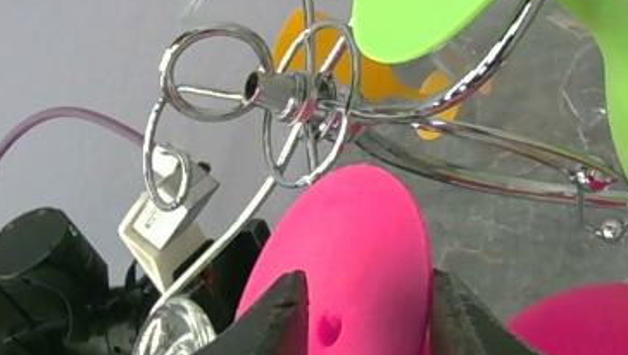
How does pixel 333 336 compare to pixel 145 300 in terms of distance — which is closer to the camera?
pixel 333 336

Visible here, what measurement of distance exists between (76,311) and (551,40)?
16.74 inches

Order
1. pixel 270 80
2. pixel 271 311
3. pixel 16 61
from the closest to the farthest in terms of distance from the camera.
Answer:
pixel 271 311 → pixel 270 80 → pixel 16 61

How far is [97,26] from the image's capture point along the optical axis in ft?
2.76

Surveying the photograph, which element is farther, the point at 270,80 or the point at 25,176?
the point at 25,176

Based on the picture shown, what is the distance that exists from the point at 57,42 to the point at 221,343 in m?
0.79

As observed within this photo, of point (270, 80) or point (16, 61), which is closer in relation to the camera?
point (270, 80)

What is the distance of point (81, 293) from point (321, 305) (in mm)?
348

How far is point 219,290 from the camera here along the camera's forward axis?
1.525ft

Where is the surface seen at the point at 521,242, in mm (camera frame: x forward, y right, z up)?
(591, 169, -52)

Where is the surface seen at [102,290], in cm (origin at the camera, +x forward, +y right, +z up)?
(48.5, -13.3, -7.2)

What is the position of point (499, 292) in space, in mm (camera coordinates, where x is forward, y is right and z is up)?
(598, 153, -94)

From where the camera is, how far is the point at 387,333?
14.3 centimetres

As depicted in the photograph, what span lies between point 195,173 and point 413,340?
32.8 centimetres

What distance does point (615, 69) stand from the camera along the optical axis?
0.18 meters

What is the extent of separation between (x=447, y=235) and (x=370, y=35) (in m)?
0.53

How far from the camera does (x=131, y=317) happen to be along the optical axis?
48.0cm

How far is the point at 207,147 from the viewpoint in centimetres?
92.3

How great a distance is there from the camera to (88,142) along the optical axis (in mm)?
863

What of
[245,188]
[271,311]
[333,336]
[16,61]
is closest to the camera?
[271,311]

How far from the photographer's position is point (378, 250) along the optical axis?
0.506 feet

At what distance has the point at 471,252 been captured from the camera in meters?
0.64
